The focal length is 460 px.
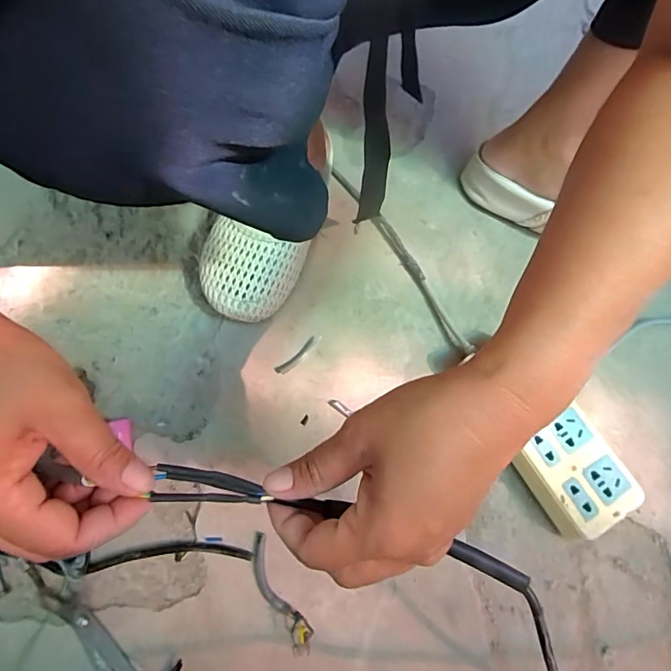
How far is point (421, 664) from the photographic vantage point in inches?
14.65

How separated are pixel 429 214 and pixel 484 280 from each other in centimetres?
10.4

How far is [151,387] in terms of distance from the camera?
45.9 cm

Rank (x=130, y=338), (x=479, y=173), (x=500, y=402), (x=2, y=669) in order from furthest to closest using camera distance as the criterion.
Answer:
(x=479, y=173)
(x=130, y=338)
(x=2, y=669)
(x=500, y=402)

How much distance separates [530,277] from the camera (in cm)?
23.6

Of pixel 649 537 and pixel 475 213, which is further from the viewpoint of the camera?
pixel 475 213

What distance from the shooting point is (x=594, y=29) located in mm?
403

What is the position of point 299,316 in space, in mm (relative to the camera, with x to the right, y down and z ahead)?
(-38, -21, 491)

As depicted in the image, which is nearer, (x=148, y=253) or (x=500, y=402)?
(x=500, y=402)

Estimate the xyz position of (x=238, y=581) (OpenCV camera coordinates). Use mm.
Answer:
(-81, 206, 386)

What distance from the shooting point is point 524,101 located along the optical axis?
26.57 inches

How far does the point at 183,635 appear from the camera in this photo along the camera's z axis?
0.37 metres

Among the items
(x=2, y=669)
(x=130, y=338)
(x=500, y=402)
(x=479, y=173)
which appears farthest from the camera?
(x=479, y=173)

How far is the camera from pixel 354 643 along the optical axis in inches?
14.69

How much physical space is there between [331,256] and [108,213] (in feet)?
0.89

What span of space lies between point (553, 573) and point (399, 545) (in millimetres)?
288

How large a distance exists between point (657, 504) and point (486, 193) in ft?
1.21

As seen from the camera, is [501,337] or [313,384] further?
[313,384]

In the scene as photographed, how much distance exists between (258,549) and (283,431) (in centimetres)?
10.3

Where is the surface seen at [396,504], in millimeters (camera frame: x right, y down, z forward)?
(27, 73, 201)

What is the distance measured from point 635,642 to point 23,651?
1.649ft

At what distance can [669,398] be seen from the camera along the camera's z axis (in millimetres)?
498

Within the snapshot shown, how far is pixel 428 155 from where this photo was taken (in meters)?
0.59
